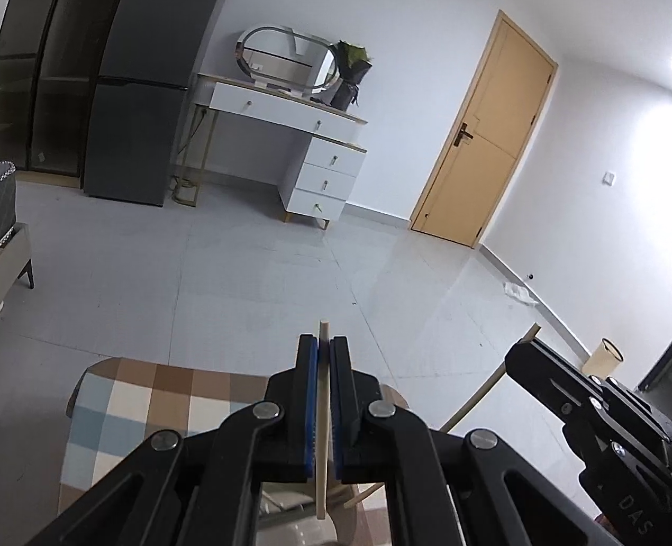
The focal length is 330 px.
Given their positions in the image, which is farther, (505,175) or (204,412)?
(505,175)

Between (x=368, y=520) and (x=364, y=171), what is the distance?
2297 mm

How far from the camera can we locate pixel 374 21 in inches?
66.38

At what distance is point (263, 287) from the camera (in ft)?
4.434

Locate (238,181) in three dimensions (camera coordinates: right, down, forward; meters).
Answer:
(-0.669, -0.629, 2.117)

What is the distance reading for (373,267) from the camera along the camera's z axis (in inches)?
74.73

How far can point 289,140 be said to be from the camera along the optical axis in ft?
6.785

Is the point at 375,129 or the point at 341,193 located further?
the point at 375,129

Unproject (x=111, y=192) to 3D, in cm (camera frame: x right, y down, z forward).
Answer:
(-117.6, -42.2, 138.1)

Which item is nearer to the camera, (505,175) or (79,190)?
(79,190)

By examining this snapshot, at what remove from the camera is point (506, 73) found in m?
2.120

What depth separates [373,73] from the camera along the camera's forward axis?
6.295 feet

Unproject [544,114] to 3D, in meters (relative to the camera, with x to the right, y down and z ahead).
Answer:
(2.064, -1.530, 2.428)

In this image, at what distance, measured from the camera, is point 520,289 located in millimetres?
2497

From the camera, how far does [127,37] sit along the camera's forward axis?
3.142ft

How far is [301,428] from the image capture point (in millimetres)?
72

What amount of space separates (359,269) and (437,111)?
1437 millimetres

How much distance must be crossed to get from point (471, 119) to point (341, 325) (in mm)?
2089

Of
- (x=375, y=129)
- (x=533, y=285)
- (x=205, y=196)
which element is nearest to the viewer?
(x=205, y=196)

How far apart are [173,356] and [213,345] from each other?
144mm

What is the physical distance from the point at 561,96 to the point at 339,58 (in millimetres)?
2242

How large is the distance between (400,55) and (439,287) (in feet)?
5.303

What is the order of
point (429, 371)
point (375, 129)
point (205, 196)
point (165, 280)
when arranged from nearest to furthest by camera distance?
point (165, 280) < point (429, 371) < point (205, 196) < point (375, 129)
